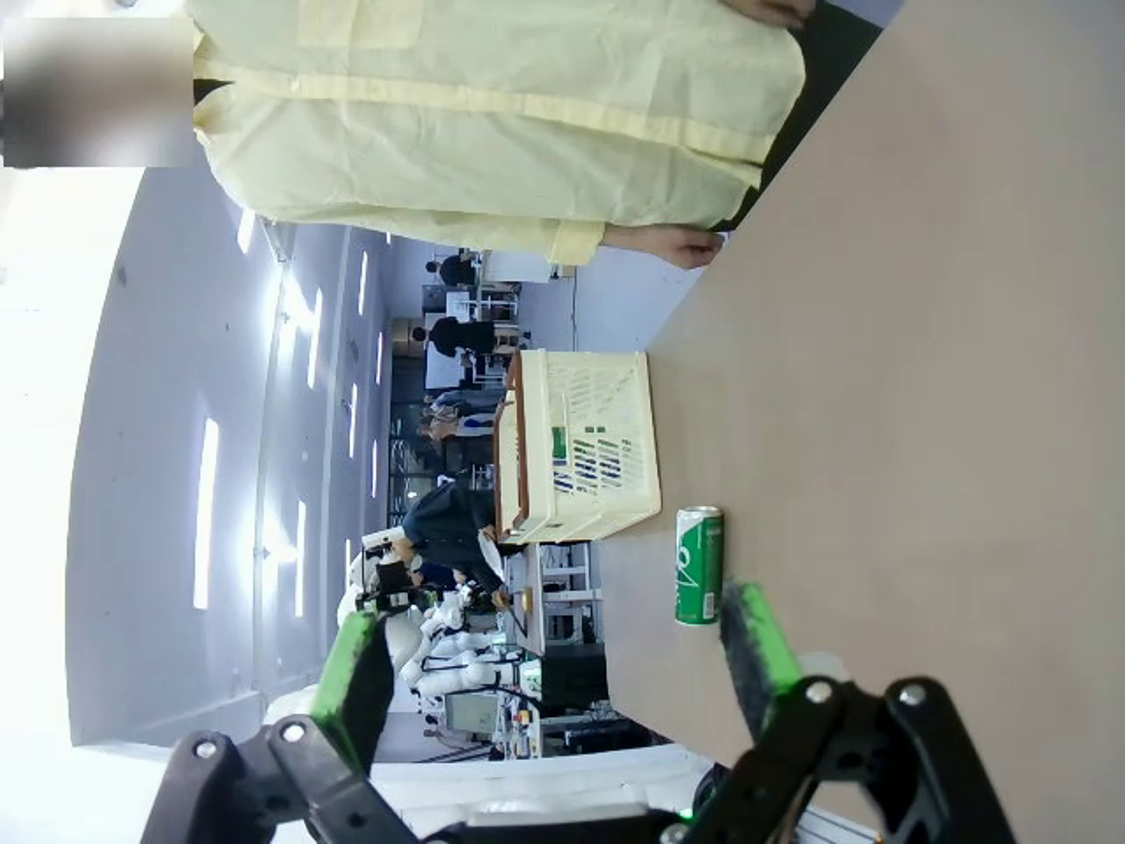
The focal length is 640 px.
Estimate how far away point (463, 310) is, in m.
4.856
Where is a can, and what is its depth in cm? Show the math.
Position in the image: (698, 563)
Edge pixels: (675, 566), (723, 566)
Size in pixels = 723 - 675 = 48 px
True size ~ 5.1 cm
Distance = focal length * true size / size in pixels = 640 * 5.1 / 48 = 68.0 cm
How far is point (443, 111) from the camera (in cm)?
55.4
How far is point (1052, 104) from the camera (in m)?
0.218
